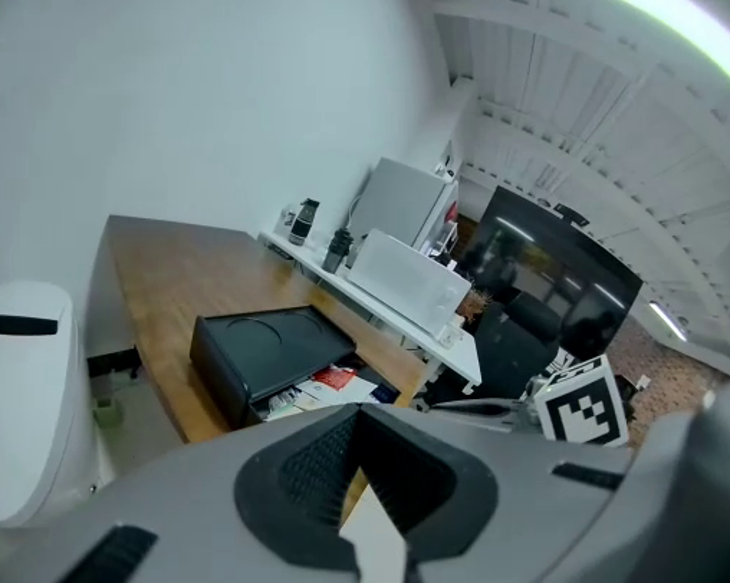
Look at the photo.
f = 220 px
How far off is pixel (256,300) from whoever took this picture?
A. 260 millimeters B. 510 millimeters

B

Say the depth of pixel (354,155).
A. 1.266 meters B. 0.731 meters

A

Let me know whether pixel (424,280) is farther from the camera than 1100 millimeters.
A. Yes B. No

B

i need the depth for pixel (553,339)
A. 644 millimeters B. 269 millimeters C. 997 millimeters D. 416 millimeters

C

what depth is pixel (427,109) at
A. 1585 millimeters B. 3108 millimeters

A

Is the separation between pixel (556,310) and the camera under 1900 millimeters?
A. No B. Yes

B

